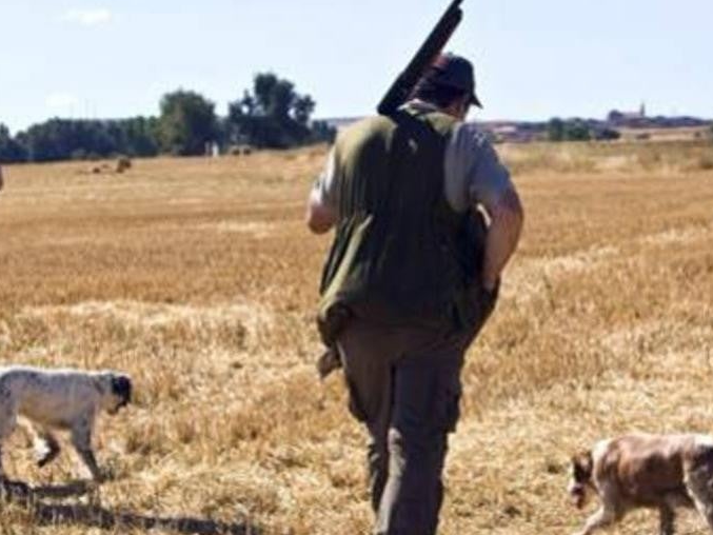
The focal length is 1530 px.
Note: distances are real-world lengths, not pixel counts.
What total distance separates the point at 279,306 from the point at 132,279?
3443 millimetres

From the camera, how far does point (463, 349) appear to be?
559 cm

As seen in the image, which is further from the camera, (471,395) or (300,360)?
(300,360)

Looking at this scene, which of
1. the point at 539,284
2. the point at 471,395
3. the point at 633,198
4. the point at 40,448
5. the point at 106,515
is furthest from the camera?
the point at 633,198

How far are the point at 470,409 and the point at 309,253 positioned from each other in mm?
12739

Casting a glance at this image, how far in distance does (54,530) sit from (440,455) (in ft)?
7.08

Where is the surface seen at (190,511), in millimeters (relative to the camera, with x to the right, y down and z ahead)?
(-802, 1176, 7390)

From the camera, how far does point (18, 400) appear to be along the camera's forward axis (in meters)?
8.11

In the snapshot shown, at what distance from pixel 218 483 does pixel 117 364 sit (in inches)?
157

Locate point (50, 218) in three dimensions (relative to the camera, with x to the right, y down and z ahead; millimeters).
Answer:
(-7531, -1201, 37905)

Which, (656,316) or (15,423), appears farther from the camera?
(656,316)

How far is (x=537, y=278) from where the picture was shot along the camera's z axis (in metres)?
17.6

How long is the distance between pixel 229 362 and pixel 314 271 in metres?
7.08

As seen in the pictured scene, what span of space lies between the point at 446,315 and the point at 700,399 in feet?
16.6

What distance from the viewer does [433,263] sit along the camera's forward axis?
17.6 feet

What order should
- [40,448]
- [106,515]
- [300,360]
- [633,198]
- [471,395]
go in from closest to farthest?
[106,515]
[40,448]
[471,395]
[300,360]
[633,198]

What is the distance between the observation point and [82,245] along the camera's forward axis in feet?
85.0

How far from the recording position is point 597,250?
21611mm

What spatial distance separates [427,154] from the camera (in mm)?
5328

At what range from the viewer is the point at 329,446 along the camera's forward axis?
878 centimetres

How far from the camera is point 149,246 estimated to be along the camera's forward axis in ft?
81.8

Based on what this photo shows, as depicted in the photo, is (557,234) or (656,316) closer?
(656,316)

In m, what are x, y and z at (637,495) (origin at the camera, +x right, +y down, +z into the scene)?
(1.18, 0.96, 6.38)
